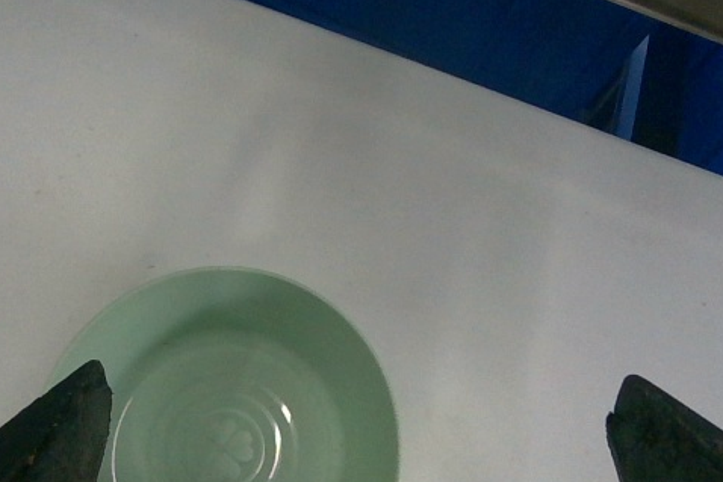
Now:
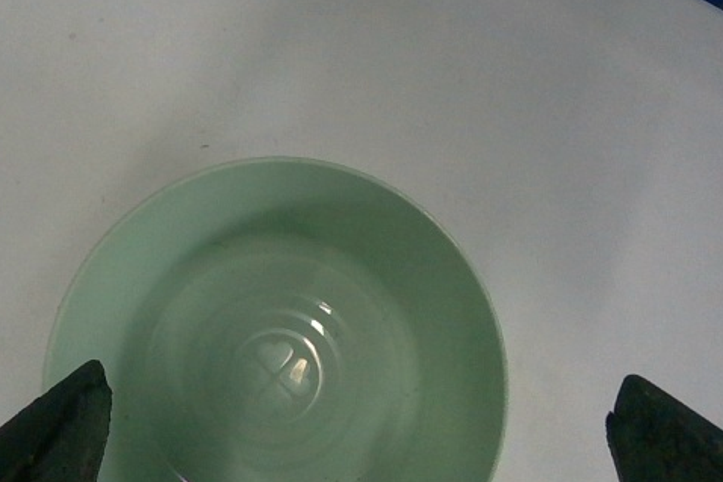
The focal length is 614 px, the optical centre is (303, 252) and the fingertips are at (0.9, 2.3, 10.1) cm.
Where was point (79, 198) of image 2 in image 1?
[49, 319]
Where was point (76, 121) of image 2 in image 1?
[44, 259]
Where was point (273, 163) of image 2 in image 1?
[206, 273]
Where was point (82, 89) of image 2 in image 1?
[48, 233]
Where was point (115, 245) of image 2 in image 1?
[81, 350]
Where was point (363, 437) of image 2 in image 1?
out of view
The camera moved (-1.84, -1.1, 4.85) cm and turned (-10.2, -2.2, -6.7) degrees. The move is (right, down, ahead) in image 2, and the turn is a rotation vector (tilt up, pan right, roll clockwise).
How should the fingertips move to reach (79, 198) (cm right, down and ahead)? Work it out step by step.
In image 1: (49, 319)
Lens distortion: small
With the camera's turn undone = (49, 319) rotated by (10.2, 2.2, 6.7) degrees = (76, 181)
Disparity in y = 181 - 198 = -17 px
Pixels from centre = 181 - 252 = -71 px
Depth = (focal length * move down - pixels from centre * move ahead) / disparity = (614 * (-1.1) - (-71) * 4.85) / (-17) = (-675.4 - (-344.35)) / (-17) = -331.05 / (-17) = 19.5 cm
Right of the camera = (x - centre x) * depth / focal length = (79 - 303) * 19.5 / 614 = -7.1 cm
Down from the camera = (y - centre y) * depth / focal length = (198 - 252) * 19.5 / 614 = -1.7 cm
Offset = (right, down, depth) - fingertips = (-7.1, -1.7, 19.5) - (0.9, 2.3, 10.1) = (-8.0, -4.0, 9.4) cm
Between the fingers? no
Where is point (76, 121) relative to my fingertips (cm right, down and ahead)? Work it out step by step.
In image 1: (44, 259)
Lens distortion: small
With the camera's turn undone = (44, 259) rotated by (10.2, 2.2, 6.7) degrees = (74, 120)
Disparity in x = 74 - 76 = -2 px, too small to triangulate
Estimated depth ≈ 20.4 cm
Right of the camera = (x - centre x) * depth / focal length = (76 - 303) * 20.4 / 614 = -7.5 cm
Down from the camera = (y - centre y) * depth / focal length = (121 - 252) * 20.4 / 614 = -4.4 cm
Offset = (right, down, depth) - fingertips = (-7.5, -4.4, 20.4) - (0.9, 2.3, 10.1) = (-8.4, -6.7, 10.3) cm
Between the fingers? no
